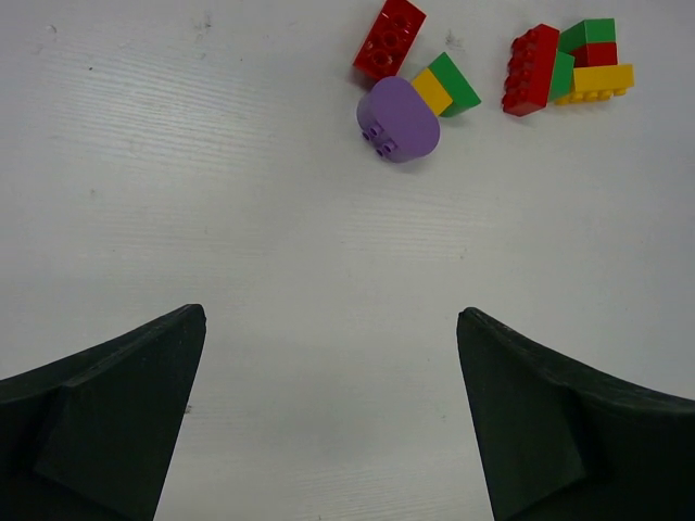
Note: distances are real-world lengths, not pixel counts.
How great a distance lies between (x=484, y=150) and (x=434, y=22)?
11.1cm

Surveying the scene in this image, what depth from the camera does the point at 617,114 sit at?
0.397 metres

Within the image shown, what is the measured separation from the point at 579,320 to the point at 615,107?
0.204m

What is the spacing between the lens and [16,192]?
269 millimetres

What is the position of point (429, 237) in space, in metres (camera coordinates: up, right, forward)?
(0.025, 0.071, 0.351)

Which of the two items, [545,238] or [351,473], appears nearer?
[351,473]

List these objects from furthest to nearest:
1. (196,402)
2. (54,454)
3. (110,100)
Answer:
(196,402) > (110,100) > (54,454)

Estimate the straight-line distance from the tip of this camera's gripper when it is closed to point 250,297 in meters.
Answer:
0.176

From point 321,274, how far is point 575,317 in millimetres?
249

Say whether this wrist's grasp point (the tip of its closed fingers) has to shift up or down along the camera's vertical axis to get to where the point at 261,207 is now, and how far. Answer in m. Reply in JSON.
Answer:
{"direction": "up", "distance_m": 0.060}

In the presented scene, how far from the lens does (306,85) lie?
315 millimetres

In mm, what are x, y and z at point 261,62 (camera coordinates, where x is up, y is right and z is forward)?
(148, -59, 305)

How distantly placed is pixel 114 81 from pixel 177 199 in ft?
0.282

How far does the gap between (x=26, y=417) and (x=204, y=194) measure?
250 millimetres

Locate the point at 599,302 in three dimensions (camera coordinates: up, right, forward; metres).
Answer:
(-0.034, 0.247, 0.405)

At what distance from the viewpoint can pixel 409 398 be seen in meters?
0.356

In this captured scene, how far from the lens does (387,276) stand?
1.125ft

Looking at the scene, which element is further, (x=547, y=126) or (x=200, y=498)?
(x=547, y=126)

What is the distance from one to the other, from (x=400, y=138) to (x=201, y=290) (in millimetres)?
180

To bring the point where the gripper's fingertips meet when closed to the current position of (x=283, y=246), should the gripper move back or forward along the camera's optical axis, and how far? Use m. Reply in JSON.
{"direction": "forward", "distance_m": 0.169}

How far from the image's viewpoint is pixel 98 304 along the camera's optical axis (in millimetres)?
286

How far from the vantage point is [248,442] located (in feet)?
1.052

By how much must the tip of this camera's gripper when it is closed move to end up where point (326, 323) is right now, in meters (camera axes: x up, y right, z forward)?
(-0.027, -0.008, 0.182)

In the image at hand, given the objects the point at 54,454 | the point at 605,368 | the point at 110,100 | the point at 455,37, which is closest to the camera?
the point at 54,454

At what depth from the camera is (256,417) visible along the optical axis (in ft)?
1.054

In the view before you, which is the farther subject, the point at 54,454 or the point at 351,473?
the point at 351,473

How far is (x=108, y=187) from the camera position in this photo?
28.3 centimetres
